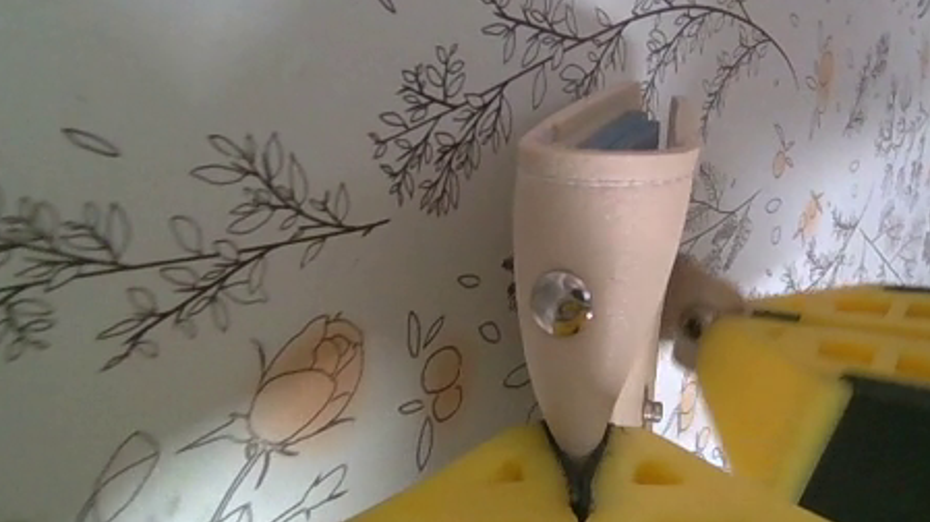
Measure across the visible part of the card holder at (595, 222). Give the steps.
True size: about 1.7 cm
Edge pixels: (515, 259), (665, 292)
Apparent size = sqrt((665 - 515)^2 + (292 - 259)^2) = 154 px
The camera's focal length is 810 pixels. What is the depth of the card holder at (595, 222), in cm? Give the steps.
Depth = focal length * true size / apparent size = 810 * 1.7 / 154 = 8.9 cm
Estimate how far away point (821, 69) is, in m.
0.26
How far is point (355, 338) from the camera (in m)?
0.11
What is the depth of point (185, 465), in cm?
9.5
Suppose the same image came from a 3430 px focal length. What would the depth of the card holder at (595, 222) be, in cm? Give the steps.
Depth = focal length * true size / apparent size = 3430 * 1.7 / 154 = 37.9 cm
